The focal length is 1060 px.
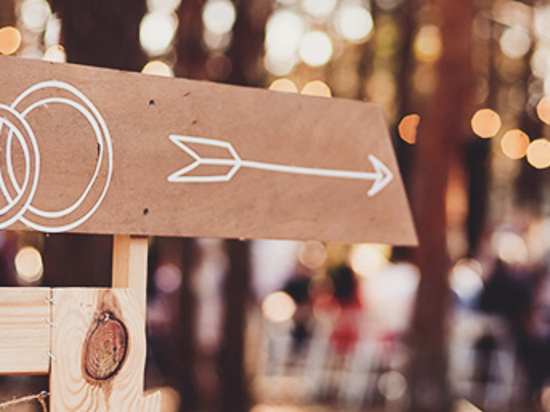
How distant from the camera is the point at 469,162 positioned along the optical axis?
11899 millimetres

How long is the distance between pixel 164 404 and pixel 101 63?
6.24m

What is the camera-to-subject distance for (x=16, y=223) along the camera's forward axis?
217cm

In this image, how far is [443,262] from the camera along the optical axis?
252 inches

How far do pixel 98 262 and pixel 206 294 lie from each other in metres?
7.33

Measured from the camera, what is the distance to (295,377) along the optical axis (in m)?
11.9

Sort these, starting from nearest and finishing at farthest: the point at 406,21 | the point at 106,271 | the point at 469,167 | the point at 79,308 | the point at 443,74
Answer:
1. the point at 79,308
2. the point at 106,271
3. the point at 443,74
4. the point at 469,167
5. the point at 406,21

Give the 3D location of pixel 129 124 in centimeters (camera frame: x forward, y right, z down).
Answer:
(230, -31, -18)

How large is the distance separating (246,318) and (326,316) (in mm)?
2854

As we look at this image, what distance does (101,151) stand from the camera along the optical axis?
226 centimetres

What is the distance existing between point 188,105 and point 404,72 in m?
16.0

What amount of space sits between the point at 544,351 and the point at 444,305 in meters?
4.03

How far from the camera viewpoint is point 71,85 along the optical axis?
2.23m

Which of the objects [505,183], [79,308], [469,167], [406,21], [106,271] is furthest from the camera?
[505,183]

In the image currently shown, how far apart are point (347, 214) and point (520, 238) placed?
28.4 feet

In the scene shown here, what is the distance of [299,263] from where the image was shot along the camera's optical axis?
41.6ft

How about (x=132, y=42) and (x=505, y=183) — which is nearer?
(x=132, y=42)

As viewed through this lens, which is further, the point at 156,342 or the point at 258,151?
the point at 156,342

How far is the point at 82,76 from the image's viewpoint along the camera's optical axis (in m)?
2.25

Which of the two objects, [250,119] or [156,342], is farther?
[156,342]

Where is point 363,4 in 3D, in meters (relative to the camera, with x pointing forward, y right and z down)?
(21.88, 1.84, -4.21)

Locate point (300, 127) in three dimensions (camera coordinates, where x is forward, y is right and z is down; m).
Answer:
(2.52, 0.06, -0.19)

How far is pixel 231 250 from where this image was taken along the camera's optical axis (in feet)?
29.4
